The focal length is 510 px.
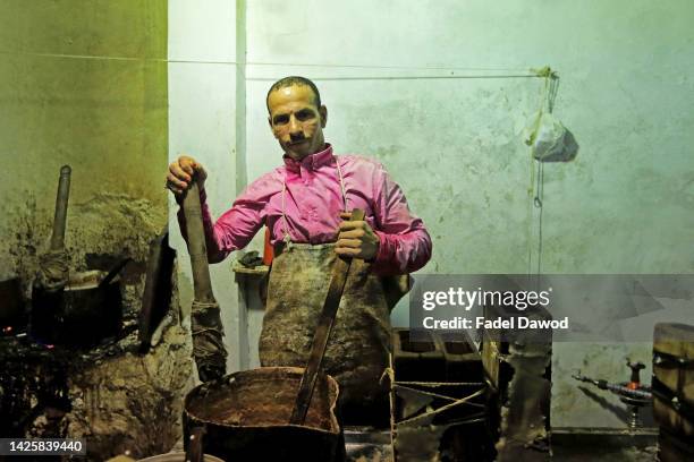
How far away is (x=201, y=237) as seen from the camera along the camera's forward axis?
1.21 meters

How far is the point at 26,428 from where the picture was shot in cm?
148

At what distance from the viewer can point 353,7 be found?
4.62 ft

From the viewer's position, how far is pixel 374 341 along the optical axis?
4.36ft

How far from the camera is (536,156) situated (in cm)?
144

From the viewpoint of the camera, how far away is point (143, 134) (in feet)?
4.87

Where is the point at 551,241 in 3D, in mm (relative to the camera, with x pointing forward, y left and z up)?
(1480, -590, -31)

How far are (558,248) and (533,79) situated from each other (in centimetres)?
48

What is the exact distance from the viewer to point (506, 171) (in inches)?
56.7

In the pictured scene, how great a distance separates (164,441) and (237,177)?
0.88 metres

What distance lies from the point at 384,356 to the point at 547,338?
40 centimetres

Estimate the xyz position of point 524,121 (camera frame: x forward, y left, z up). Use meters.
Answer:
(1.42, -0.49, 0.30)

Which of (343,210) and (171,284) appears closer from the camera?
(343,210)

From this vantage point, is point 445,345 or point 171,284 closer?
point 445,345

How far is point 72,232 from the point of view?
4.85 feet

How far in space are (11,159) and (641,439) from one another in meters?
1.91

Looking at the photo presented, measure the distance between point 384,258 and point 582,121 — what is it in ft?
2.26

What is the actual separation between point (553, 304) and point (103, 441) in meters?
1.41

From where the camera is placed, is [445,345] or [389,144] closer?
[445,345]

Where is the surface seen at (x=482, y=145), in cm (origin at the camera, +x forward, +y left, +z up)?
(143, -38, 24)

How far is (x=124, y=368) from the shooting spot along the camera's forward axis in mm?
1594
